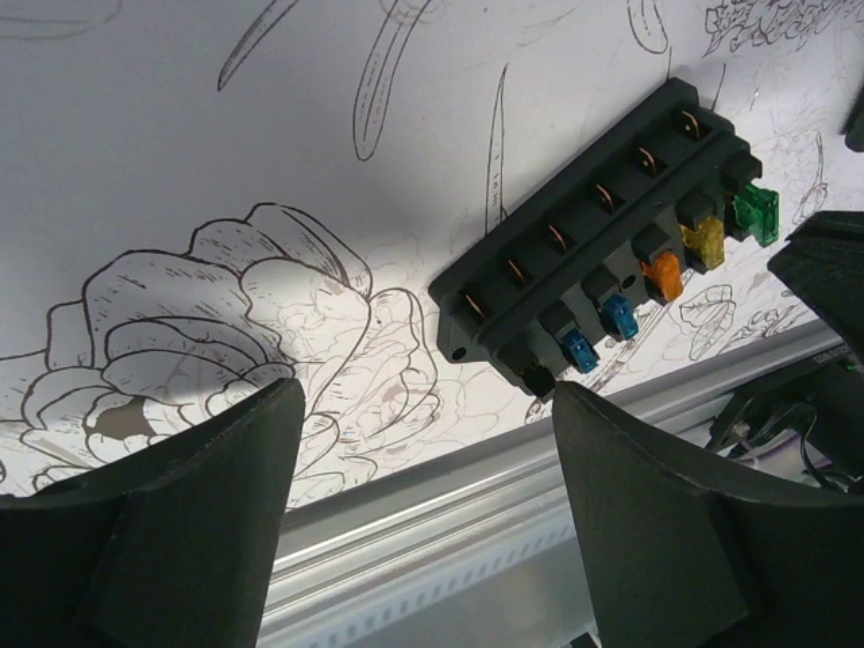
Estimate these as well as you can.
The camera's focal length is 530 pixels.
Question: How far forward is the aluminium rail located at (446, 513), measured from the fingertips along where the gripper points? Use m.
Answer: 0.016 metres

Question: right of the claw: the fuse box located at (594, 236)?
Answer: yep

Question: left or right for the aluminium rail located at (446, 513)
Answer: right

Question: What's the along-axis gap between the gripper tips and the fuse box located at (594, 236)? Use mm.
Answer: 28 millimetres

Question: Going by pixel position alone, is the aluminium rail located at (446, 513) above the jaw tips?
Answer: nope

